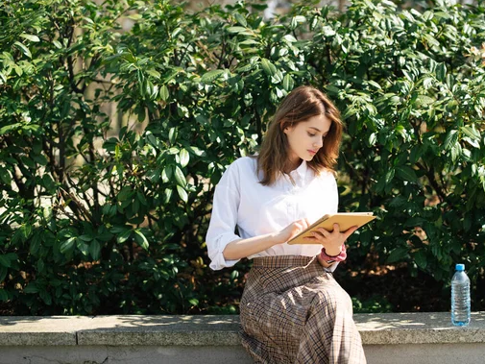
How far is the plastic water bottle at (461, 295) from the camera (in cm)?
385.5
